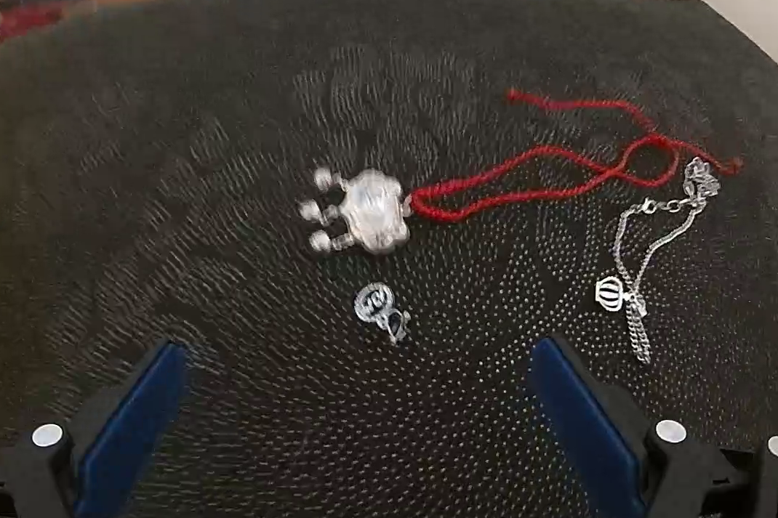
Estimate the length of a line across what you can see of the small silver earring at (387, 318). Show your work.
Physical span ≈ 2.2 cm
Edges: (362, 288), (404, 338)
Apparent span = √((404 - 362)² + (338 - 288)²) = 65 px
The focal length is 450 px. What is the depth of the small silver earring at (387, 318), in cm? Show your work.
Distance = focal length × physical span / apparent span = 450 × 2.2 / 65 = 15.2 cm
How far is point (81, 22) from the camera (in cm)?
26.4
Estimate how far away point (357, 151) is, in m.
0.18
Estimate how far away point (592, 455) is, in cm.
7.1
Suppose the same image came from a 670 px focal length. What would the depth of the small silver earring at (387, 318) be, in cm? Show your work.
Distance = focal length × physical span / apparent span = 670 × 2.2 / 65 = 22.7 cm
